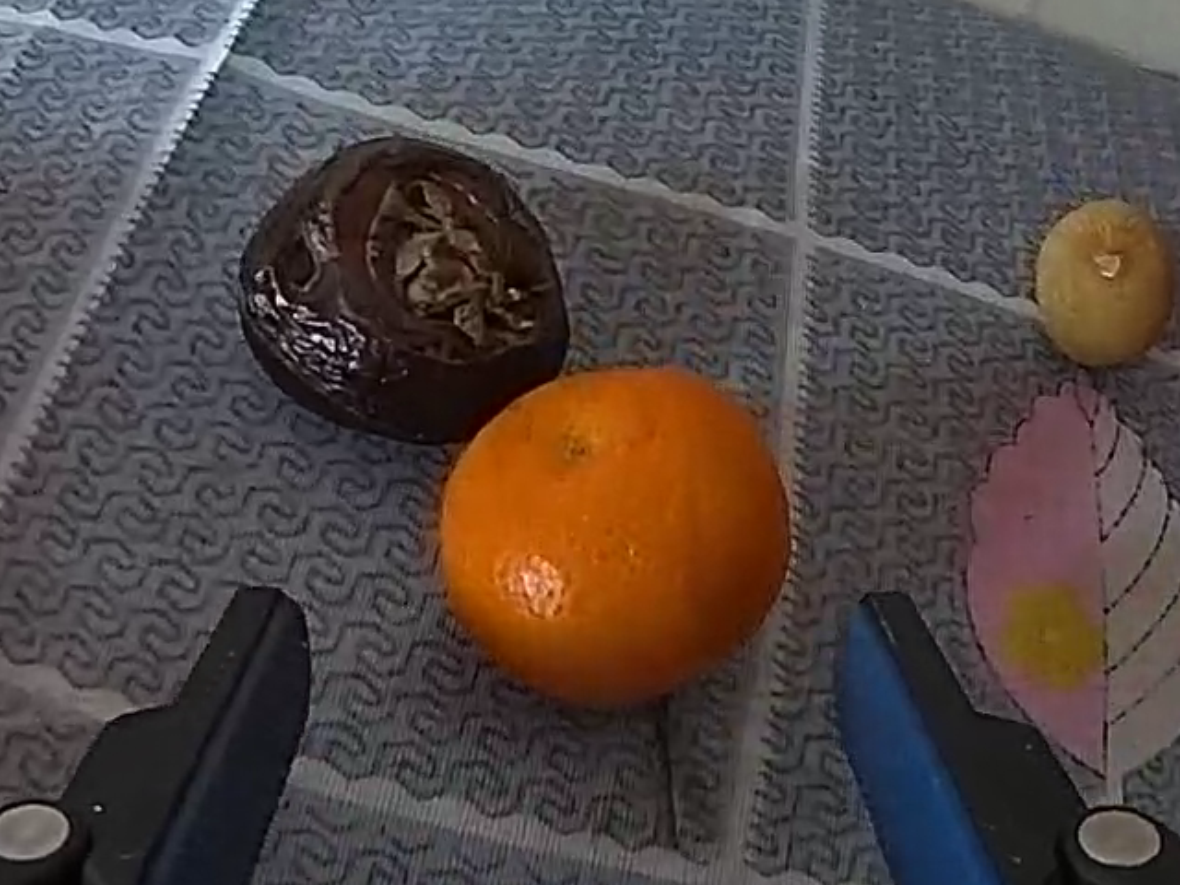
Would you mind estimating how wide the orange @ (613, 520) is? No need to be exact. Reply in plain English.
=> I'd say 4 cm.
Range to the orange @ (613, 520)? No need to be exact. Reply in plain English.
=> Around 12 cm.
